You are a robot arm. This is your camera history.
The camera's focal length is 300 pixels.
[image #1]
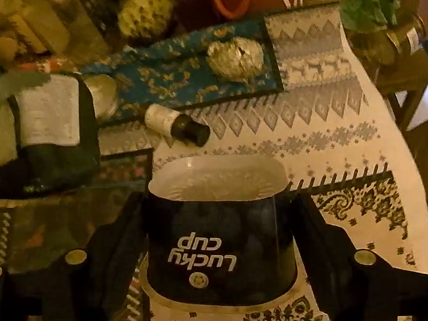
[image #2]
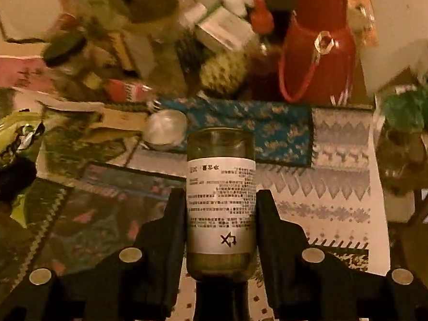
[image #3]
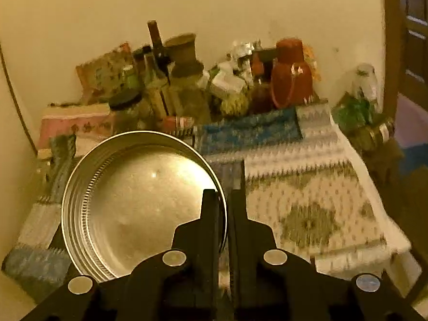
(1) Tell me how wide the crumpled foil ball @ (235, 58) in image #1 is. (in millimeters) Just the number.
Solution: 55
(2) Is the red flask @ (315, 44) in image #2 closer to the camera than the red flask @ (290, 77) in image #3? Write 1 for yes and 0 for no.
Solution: 1
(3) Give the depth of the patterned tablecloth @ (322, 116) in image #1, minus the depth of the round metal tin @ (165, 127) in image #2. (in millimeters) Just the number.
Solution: -169
